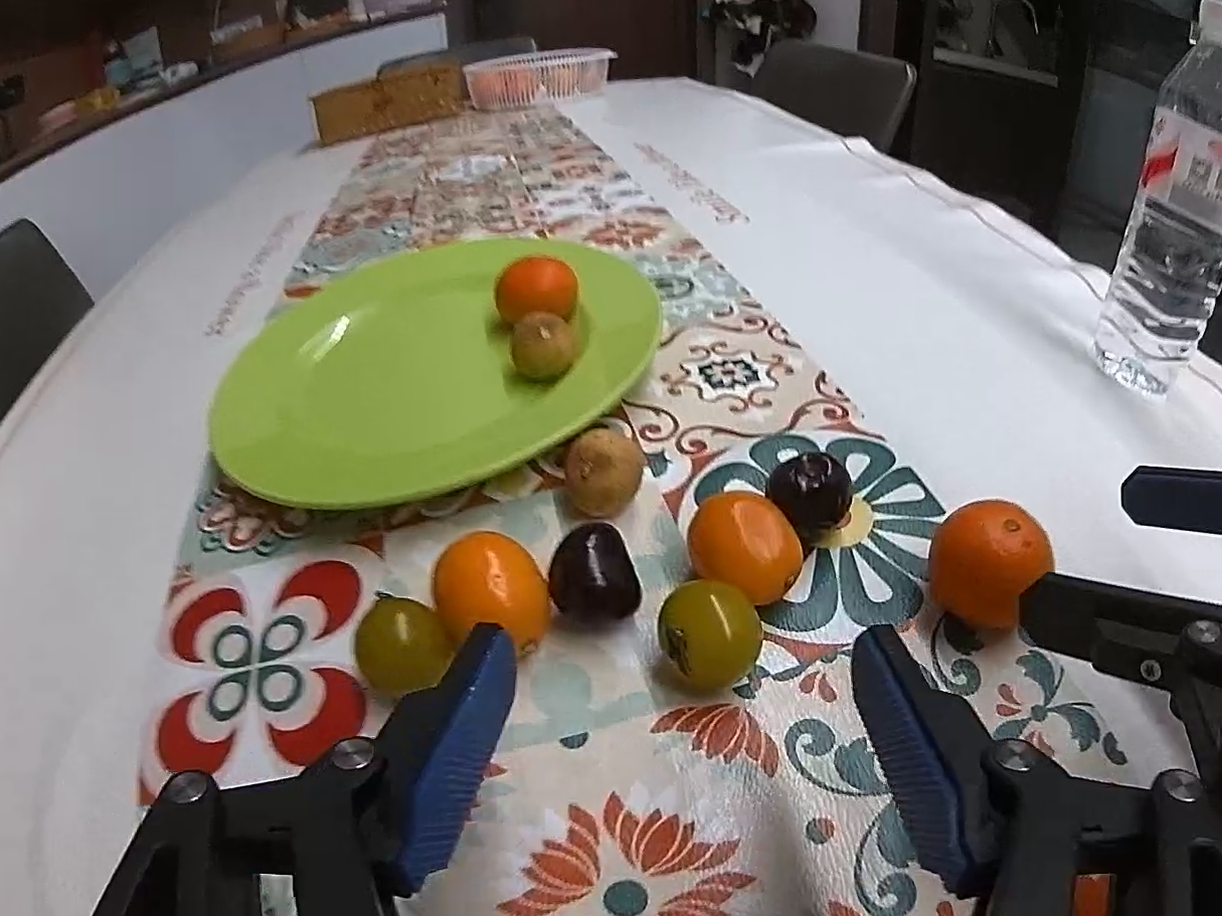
Quick check: width of the green fruit @ (709, 632)?
2.5 cm
If you measured straight from the green fruit @ (709, 632) to the basket @ (552, 74) with a ruler, what would you get?
100.2 cm
What is the distance between the camera and the orange fruit @ (989, 551)?
15.6 cm
